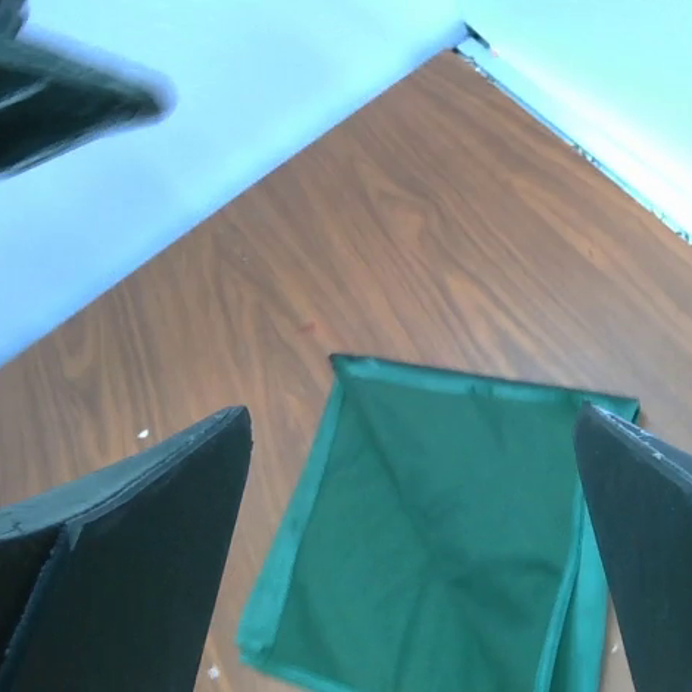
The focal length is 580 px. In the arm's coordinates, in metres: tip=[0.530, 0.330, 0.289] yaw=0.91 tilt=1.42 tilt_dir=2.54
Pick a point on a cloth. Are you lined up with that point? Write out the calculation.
Cloth: at (432, 566)
Going straight down, the gripper lands at: (556, 580)
Gap right in the picture ≈ -0.084 m
Gap up in the picture ≈ 0.014 m
Picture right, in the arm's axes = (cos(yaw), sin(yaw)) = (cos(0.91), sin(0.91)) = (0.614, 0.790)
Picture up, in the arm's axes = (-sin(yaw), cos(yaw)) = (-0.790, 0.614)
Move = gap right × picture right + gap up × picture up = -0.084 × (0.614, 0.790) + 0.014 × (-0.790, 0.614) = (-0.063, -0.058) m
New position = tip + move = (0.530, 0.330) + (-0.063, -0.058) = (0.467, 0.272) m
Length of the move = √((-0.063)² + (-0.058)²) = 0.086 m
Lined up (within 0.02 m)? 0.086 ≥ 0.02, so no
